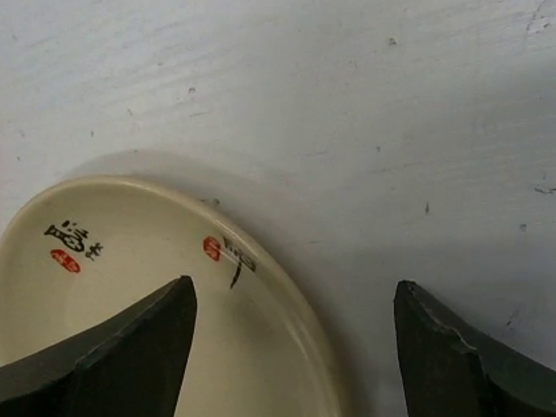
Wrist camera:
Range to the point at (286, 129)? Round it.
Roughly 6 in from the viewpoint.
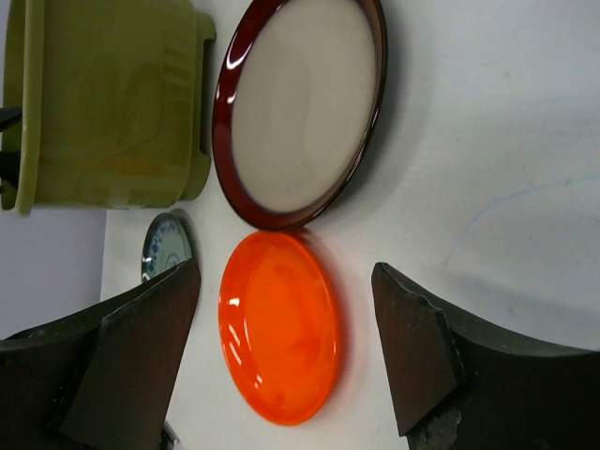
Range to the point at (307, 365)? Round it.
Roughly 11 in from the viewpoint.
